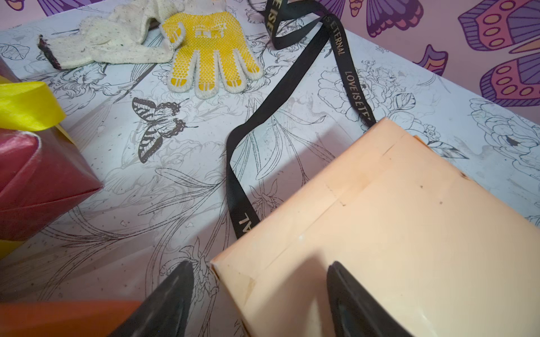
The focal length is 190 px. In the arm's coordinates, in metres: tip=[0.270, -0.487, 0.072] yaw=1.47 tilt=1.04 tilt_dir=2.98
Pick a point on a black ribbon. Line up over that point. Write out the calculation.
Black ribbon: at (239, 200)
Spot straight below the gripper: (261, 271)
Error right in the picture ~ -0.015 m
Error up in the picture ~ 0.060 m
Picture right, in the arm's axes = (cos(yaw), sin(yaw)) = (cos(1.47), sin(1.47)) = (0.101, 0.995)
Picture up, in the arm's axes = (-sin(yaw), cos(yaw)) = (-0.995, 0.101)
Move = error right * picture right + error up * picture up = -0.015 * (0.101, 0.995) + 0.060 * (-0.995, 0.101) = (-0.061, -0.009) m
Target = tip + move = (0.270, -0.487) + (-0.061, -0.009) = (0.209, -0.496) m
Distance to move = sqrt((-0.061)**2 + (-0.009)**2) = 0.062 m
Lined up before the move (within 0.02 m)? 0.062 >= 0.02, so no
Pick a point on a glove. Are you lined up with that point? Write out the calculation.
Glove: at (214, 46)
Spot straight below the gripper: (261, 271)
Error right in the picture ~ -0.063 m
Error up in the picture ~ 0.282 m
Picture right, in the arm's axes = (cos(yaw), sin(yaw)) = (cos(1.47), sin(1.47)) = (0.101, 0.995)
Picture up, in the arm's axes = (-sin(yaw), cos(yaw)) = (-0.995, 0.101)
Move = error right * picture right + error up * picture up = -0.063 * (0.101, 0.995) + 0.282 * (-0.995, 0.101) = (-0.287, -0.034) m
Target = tip + move = (0.270, -0.487) + (-0.287, -0.034) = (-0.017, -0.521) m
Distance to move = sqrt((-0.287)**2 + (-0.034)**2) = 0.289 m
Lined up (within 0.02 m)? 0.289 >= 0.02, so no
